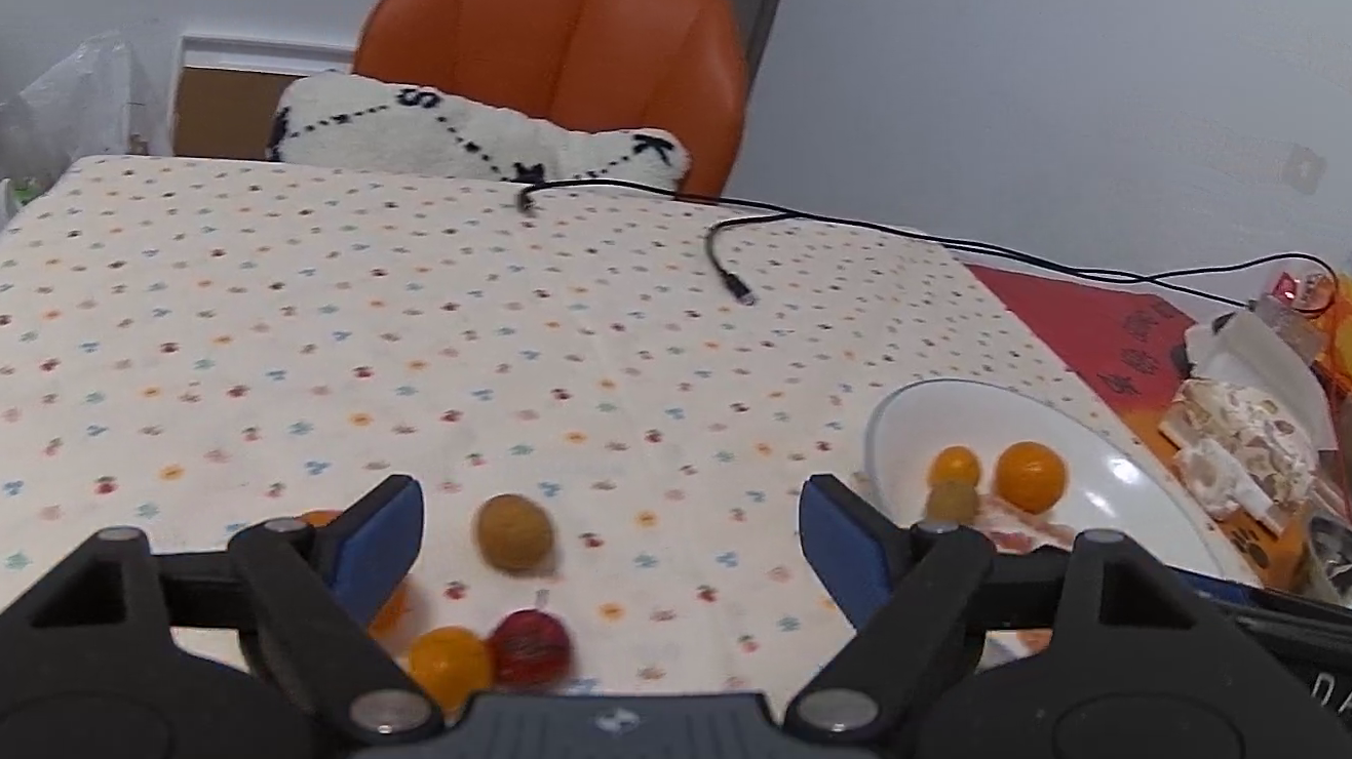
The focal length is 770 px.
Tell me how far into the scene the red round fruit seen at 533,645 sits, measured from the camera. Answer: approx. 205 mm
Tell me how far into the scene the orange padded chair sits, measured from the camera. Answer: approx. 926 mm
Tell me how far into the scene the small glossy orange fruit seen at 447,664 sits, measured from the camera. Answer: approx. 189 mm
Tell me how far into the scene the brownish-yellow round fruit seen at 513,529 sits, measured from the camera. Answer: approx. 240 mm
